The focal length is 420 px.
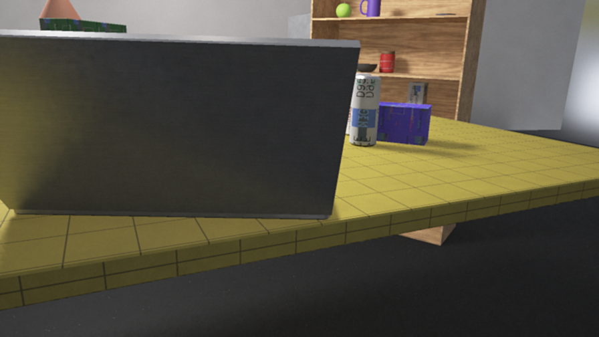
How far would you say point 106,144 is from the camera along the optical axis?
0.35 metres

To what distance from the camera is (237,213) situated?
0.44 meters

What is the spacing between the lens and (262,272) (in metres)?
1.66

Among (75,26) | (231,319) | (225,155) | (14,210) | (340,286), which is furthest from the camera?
(340,286)

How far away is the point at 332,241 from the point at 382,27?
1952 millimetres

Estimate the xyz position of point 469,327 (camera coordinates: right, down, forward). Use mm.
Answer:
(553, 519, 1353)

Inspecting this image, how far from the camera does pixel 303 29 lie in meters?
2.84

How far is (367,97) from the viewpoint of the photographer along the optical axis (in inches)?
30.64

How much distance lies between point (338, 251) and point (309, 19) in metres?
1.63

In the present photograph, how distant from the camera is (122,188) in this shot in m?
0.40

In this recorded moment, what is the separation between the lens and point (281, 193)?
0.41 m

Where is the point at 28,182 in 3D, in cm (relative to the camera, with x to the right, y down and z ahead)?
(-25.7, 1.3, 39.5)

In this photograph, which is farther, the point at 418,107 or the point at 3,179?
the point at 418,107

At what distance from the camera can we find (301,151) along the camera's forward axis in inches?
14.25

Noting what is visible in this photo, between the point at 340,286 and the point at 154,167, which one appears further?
the point at 340,286

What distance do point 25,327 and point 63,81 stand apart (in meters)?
1.32

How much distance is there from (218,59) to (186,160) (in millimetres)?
117
